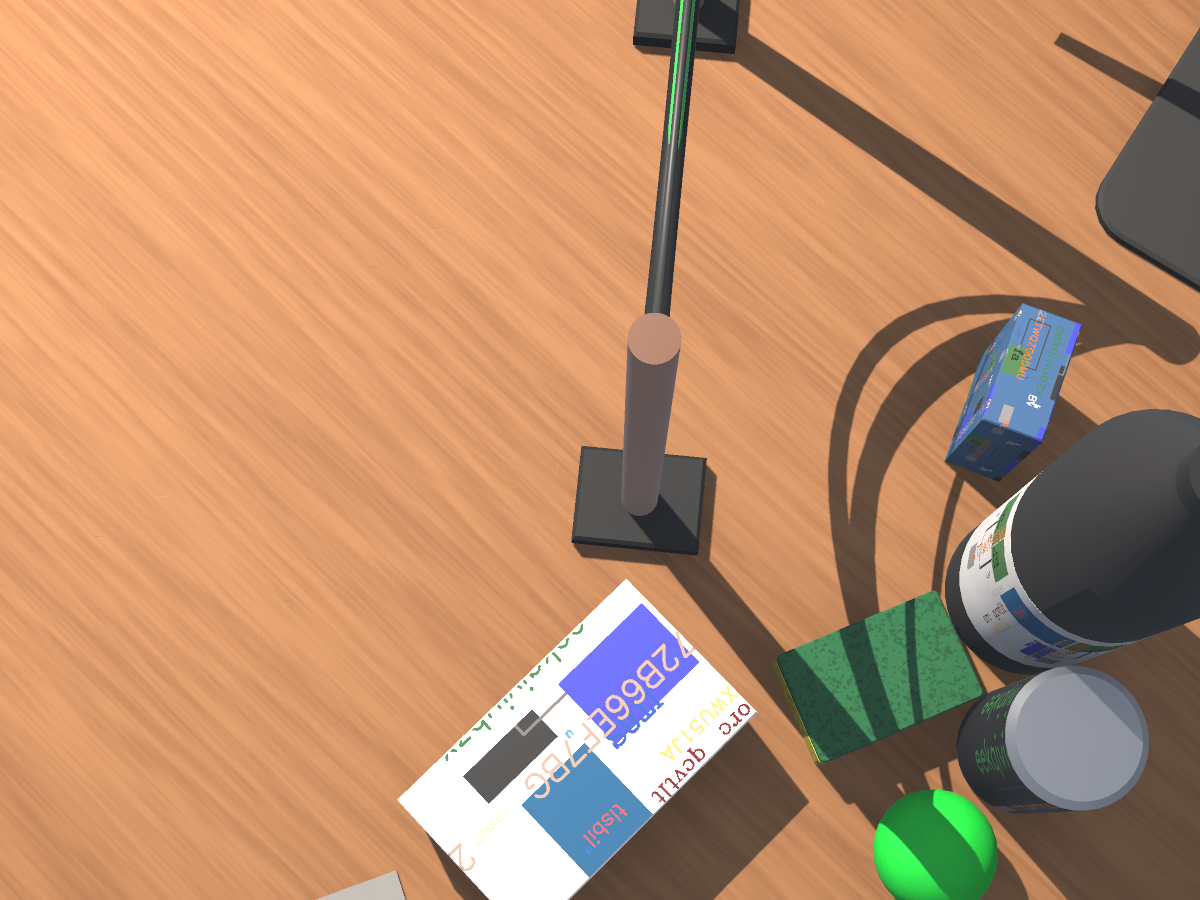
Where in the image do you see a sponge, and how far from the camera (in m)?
(876, 677), 0.885 m

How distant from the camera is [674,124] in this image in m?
0.702

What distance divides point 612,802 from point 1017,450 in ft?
0.884

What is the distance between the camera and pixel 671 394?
27.00 inches

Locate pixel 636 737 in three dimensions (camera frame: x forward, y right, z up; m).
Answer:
(0.847, 0.018, -0.142)

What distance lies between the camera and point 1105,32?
99.6cm

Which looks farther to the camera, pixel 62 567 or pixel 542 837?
pixel 62 567

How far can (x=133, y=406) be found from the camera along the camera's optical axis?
950mm

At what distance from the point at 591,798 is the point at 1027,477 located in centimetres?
30.0

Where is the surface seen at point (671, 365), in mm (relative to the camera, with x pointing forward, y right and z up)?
(635, 26, 31)

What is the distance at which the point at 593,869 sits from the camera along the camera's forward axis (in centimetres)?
83.4

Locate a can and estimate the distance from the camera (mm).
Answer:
[1054, 742], 788 mm

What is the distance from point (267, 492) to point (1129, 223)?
1.641ft

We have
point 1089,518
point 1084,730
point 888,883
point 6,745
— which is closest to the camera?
point 1089,518

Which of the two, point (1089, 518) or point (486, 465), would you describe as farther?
point (486, 465)

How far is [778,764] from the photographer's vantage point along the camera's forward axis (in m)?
0.906

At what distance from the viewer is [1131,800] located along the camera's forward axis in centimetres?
90.1

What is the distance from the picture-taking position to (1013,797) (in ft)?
2.724

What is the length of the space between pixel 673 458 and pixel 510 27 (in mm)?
275
